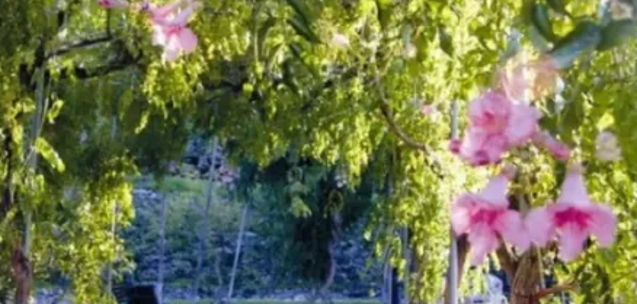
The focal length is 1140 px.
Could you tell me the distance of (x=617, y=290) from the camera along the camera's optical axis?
329 centimetres

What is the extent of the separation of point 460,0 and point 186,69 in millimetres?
2650

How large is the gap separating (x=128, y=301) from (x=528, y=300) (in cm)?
944

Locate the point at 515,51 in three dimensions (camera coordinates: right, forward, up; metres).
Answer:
(0.18, 1.08, 0.09)

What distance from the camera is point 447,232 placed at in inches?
205

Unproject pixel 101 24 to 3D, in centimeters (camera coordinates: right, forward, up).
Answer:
(-112, 582, 66)

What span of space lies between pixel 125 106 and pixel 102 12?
894mm

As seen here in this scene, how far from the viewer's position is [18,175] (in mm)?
5321

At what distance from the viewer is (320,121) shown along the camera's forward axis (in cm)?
599

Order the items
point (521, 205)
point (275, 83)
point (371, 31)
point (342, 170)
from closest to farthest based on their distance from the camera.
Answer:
point (521, 205) < point (371, 31) < point (275, 83) < point (342, 170)

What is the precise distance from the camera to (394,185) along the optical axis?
5752 millimetres

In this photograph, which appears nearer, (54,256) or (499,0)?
(499,0)

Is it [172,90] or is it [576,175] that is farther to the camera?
[172,90]

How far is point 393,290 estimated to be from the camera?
11611 mm

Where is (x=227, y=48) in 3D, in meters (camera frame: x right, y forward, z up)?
(-0.34, 4.19, 0.38)

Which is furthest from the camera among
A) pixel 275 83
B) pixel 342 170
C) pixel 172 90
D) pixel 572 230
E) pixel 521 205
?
pixel 342 170

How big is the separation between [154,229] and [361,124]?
13.9 meters

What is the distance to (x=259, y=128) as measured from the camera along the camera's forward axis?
260 inches

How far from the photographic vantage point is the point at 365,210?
35.7 ft

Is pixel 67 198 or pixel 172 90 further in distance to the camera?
pixel 67 198

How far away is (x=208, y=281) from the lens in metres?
19.7

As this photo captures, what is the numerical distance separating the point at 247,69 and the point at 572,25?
4788mm

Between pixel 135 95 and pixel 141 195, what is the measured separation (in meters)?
12.9
